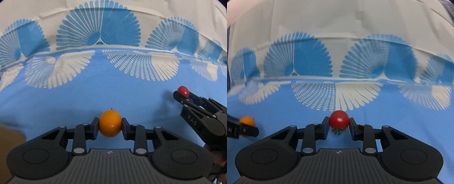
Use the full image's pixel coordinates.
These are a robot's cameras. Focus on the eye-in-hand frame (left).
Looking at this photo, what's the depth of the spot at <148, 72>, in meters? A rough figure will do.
About 0.28 m from the camera.

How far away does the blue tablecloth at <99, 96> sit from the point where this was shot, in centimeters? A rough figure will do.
The blue tablecloth at <99, 96> sits about 23 cm away.

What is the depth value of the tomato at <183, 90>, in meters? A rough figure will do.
It's 0.19 m away.

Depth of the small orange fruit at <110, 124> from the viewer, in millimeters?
Somewhere near 122 mm.

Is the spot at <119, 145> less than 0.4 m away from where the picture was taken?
Yes

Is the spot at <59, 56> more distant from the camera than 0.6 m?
No

